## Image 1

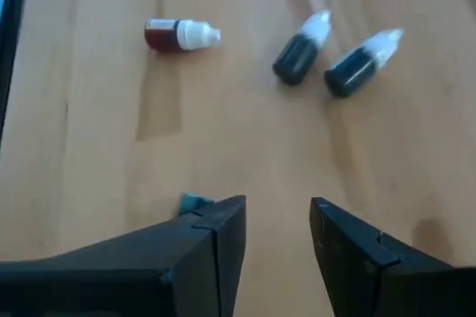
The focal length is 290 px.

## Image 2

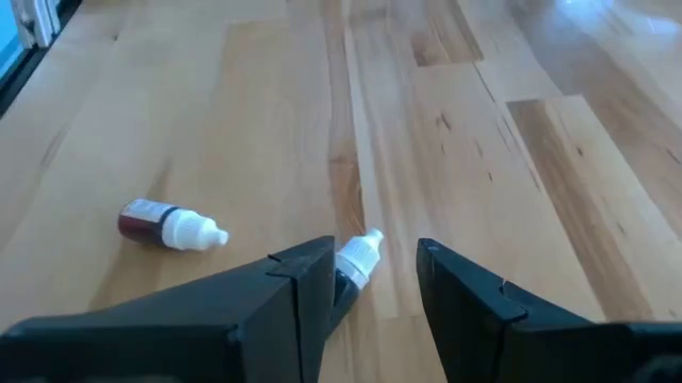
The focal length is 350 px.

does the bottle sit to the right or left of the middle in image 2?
left

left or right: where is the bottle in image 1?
right

